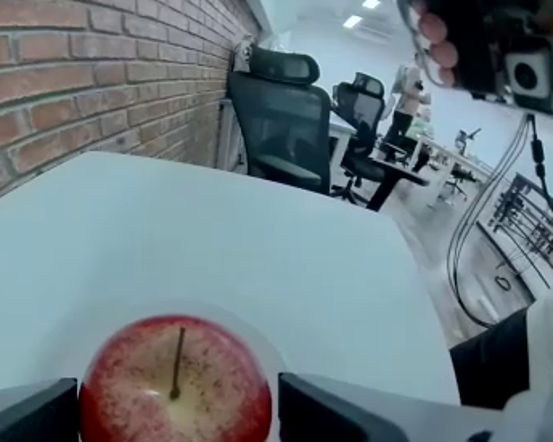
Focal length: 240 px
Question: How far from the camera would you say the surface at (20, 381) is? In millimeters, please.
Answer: roughly 70 mm

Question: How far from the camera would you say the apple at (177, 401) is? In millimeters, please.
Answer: roughly 49 mm

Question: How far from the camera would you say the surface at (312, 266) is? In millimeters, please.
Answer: roughly 262 mm

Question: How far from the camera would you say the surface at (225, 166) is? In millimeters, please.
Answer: roughly 1638 mm

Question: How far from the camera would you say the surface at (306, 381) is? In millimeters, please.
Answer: roughly 70 mm

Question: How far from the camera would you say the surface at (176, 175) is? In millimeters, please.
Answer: roughly 363 mm

